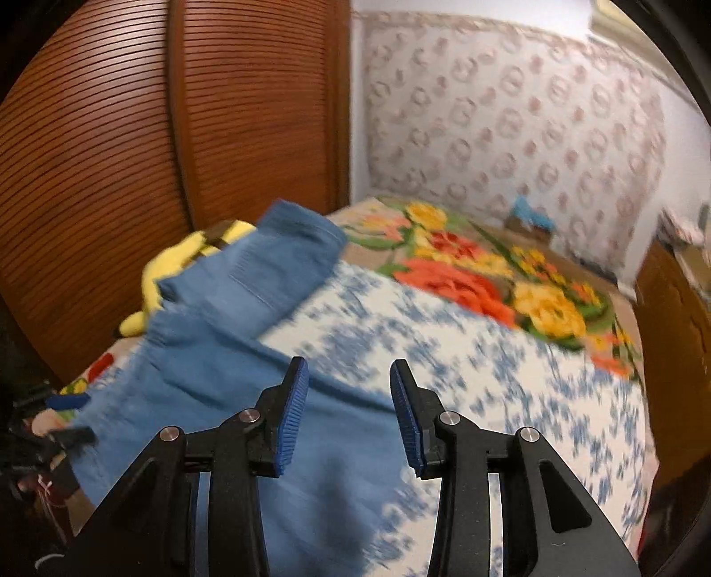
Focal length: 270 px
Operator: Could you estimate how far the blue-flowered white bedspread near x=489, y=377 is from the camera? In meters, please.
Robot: About 0.266 meters from the camera.
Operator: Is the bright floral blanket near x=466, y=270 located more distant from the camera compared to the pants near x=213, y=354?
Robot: Yes
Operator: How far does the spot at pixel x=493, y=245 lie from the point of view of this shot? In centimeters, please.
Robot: Depth: 104.5 centimeters.
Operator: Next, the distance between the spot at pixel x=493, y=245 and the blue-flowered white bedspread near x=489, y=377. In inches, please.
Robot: roughly 37.7 inches
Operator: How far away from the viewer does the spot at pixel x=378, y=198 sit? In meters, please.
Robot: 1.330 meters, roughly.
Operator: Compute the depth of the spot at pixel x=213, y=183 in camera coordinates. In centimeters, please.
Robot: Depth: 73.0 centimeters.
